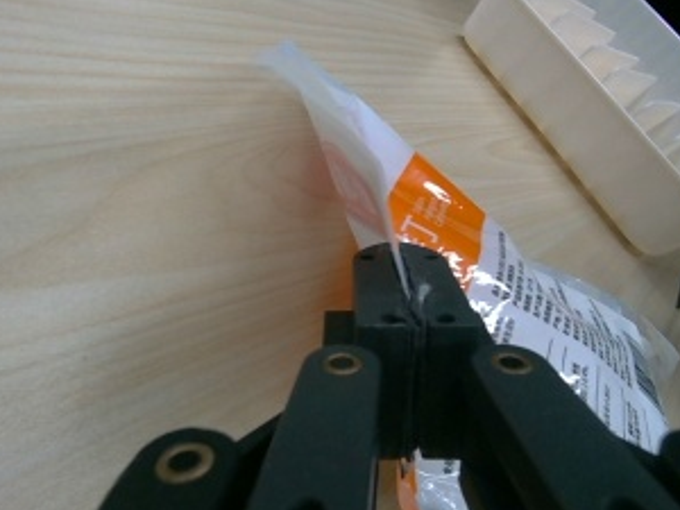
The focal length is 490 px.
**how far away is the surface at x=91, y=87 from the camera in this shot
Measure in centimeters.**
14.2 cm

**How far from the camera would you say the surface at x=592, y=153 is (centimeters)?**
31.2 cm

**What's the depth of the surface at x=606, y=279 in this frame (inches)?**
10.7 in

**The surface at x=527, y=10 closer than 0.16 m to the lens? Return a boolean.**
false

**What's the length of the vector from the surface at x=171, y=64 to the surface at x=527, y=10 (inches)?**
9.9 in

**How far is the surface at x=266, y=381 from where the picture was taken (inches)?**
4.7 in

